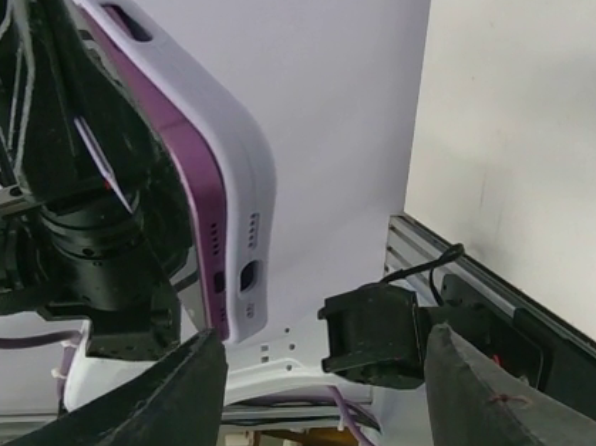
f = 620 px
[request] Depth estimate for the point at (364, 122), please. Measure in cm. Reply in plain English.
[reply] That's 79.5 centimeters.
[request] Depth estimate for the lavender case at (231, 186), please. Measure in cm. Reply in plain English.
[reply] That's 12.3 centimeters.
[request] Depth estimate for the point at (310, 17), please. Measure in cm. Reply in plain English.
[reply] That's 75.1 centimeters.
